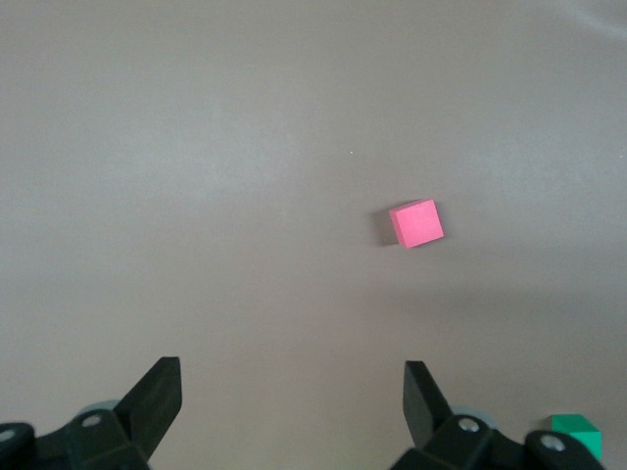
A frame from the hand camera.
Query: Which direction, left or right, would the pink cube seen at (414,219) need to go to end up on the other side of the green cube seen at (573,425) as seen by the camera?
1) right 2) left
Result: 1)
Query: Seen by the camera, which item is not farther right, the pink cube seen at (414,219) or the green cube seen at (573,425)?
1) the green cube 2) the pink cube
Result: 2)
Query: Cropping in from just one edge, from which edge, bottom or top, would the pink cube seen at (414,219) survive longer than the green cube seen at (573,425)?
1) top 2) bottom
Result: 2)
